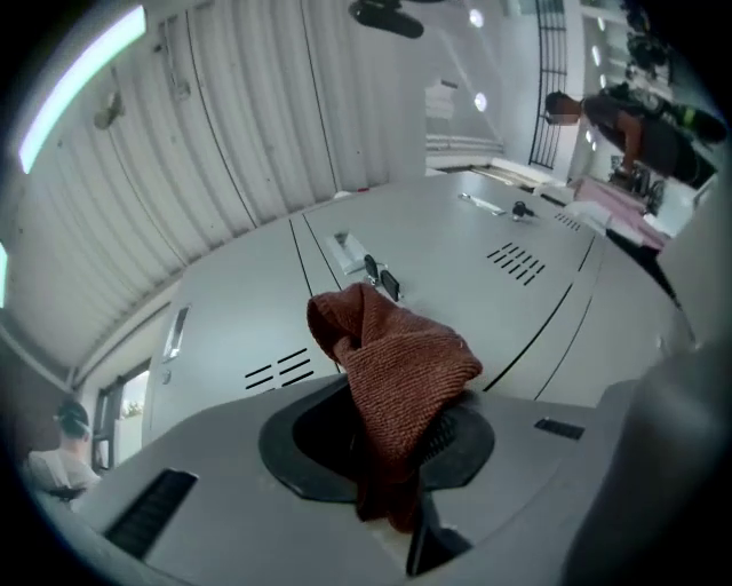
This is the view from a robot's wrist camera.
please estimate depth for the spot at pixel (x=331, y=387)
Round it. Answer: The depth is 8 cm.
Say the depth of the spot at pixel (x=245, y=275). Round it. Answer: It's roughly 23 cm from the lens.
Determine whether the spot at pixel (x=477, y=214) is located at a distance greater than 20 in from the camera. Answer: No.
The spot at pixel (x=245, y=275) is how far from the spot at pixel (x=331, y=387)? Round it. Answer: Around 24 cm.
